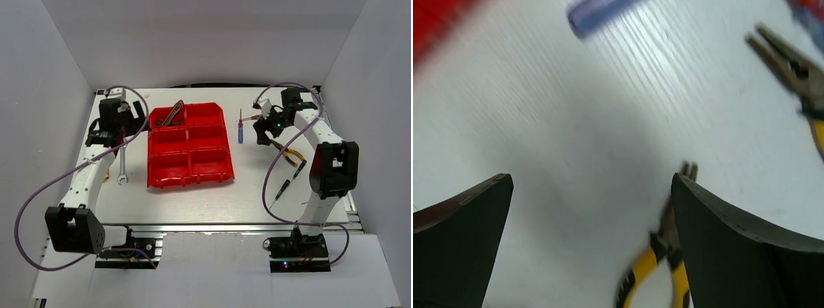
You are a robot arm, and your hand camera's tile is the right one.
The point at x=486, y=305 — depth?
about 279 millimeters
Please compute the straight-line distance between the point at x=816, y=152 and the point at x=570, y=30.
about 211 millimeters
Camera distance of the point at x=505, y=151?
about 240 millimeters
Quick one: depth of the point at x=803, y=42?
about 221 millimeters
Which object has the greater depth, the point at x=816, y=152 or the point at x=777, y=239?
the point at x=816, y=152
If I'm looking through this camera, how far away is the point at x=819, y=89?
about 223 millimeters
Depth to the point at x=570, y=30, please.
about 217 millimeters
Could you work out the distance between the point at x=486, y=305 and the point at x=777, y=239?
about 288 millimeters
